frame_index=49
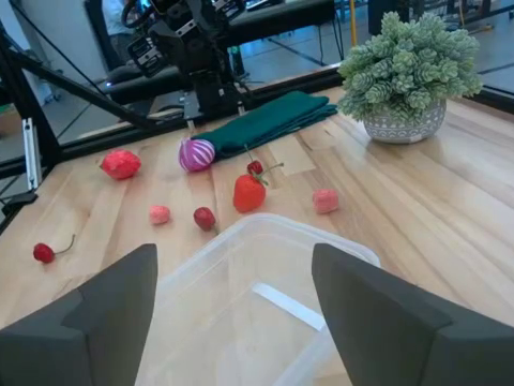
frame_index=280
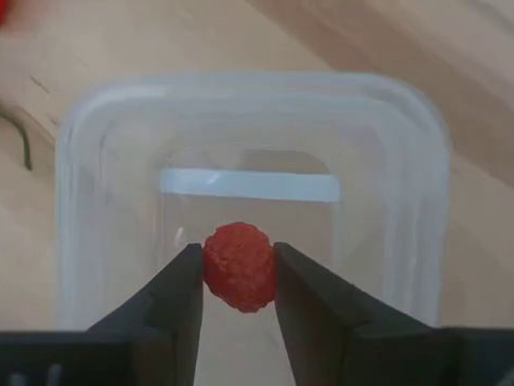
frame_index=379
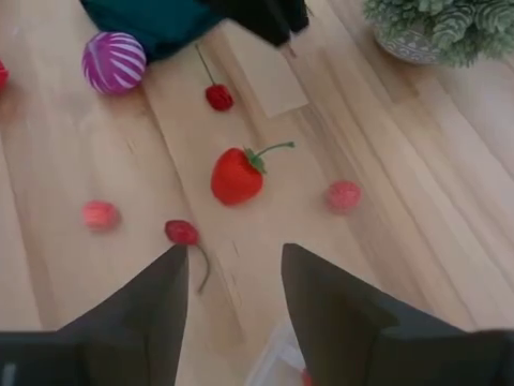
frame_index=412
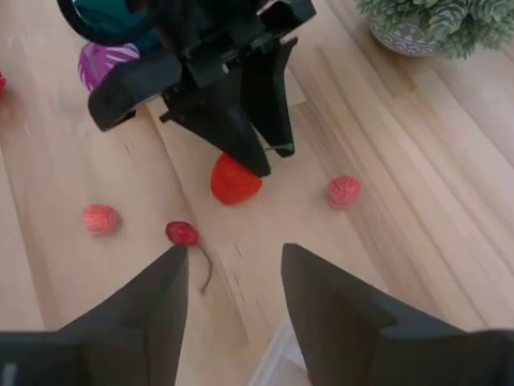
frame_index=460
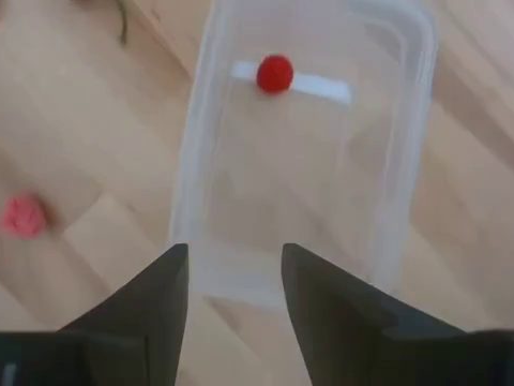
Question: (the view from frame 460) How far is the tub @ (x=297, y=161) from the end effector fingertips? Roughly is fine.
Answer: ~6 in

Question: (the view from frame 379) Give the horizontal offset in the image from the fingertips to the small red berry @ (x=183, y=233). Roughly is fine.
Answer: left 1 in

